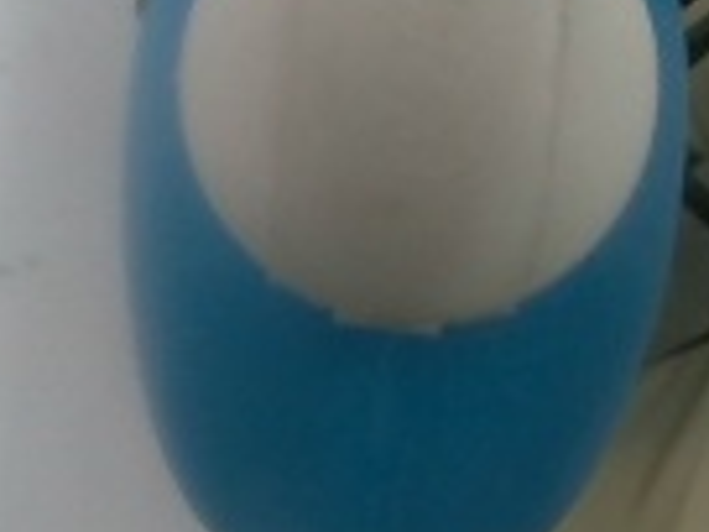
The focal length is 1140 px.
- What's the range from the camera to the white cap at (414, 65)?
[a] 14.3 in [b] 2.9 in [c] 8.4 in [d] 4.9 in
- [b]
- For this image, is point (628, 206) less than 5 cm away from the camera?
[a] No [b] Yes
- [a]
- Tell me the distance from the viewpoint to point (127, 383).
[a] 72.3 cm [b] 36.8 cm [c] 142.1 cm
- [b]
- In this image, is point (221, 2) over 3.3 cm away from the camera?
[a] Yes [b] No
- [a]
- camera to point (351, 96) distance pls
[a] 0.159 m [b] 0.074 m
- [b]
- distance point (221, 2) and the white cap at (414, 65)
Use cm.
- 1.6 cm.
